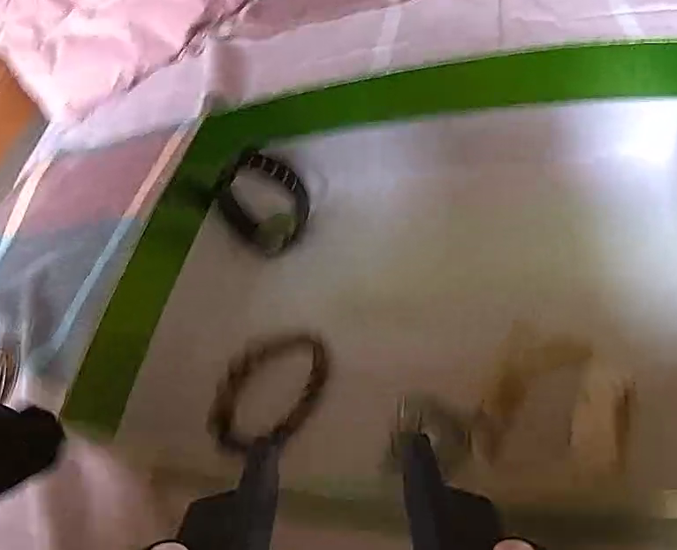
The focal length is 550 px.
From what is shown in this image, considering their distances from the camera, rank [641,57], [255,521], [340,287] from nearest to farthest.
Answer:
[255,521] → [641,57] → [340,287]

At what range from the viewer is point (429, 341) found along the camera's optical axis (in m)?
0.244

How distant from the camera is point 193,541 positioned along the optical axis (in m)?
0.079

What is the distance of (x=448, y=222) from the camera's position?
283 mm

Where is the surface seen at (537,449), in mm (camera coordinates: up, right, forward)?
(-64, 74, 185)

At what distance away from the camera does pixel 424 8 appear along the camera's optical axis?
45.0 centimetres

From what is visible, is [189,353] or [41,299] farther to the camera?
[41,299]

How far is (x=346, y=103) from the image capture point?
28.3 cm

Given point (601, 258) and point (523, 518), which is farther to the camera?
point (601, 258)

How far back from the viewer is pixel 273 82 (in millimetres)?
466

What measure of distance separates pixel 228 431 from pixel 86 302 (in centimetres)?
19.1

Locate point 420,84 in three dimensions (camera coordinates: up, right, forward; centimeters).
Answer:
(9.7, 4.1, 26.2)

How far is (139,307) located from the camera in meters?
0.258

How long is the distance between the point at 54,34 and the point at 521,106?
0.627m

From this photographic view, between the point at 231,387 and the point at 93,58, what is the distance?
518mm

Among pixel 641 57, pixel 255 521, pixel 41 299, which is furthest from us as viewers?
pixel 41 299

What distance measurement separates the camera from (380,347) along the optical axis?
0.253 m

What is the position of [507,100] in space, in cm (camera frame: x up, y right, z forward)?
(8.9, 8.4, 25.6)

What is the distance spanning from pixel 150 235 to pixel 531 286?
188 mm

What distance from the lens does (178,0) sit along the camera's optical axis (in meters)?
0.585

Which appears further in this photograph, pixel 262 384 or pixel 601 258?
pixel 262 384

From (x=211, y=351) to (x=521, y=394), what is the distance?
171mm

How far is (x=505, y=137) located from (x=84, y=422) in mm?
251
